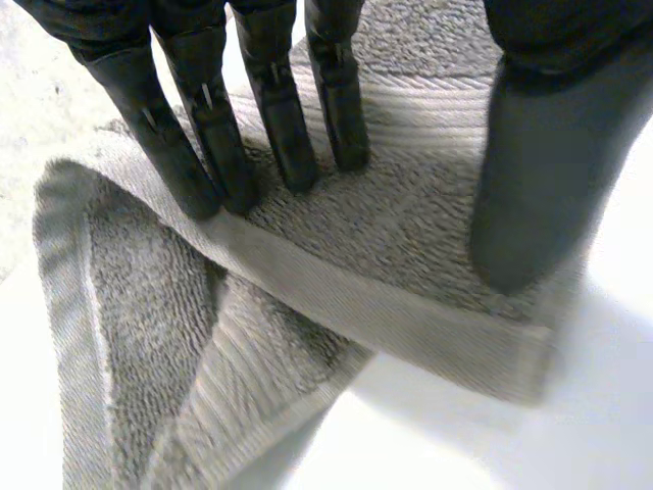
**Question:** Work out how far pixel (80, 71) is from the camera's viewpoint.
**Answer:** Pixel (80, 71) sits about 529 millimetres away.

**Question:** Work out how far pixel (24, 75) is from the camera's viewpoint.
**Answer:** Pixel (24, 75) sits about 498 millimetres away.

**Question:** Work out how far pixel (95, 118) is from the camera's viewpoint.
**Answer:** Pixel (95, 118) sits about 554 millimetres away.

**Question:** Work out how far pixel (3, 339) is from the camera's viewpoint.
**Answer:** Pixel (3, 339) sits about 429 millimetres away.

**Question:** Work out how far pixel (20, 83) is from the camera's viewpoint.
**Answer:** Pixel (20, 83) sits about 498 millimetres away.

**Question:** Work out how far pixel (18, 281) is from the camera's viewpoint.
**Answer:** Pixel (18, 281) sits about 508 millimetres away.

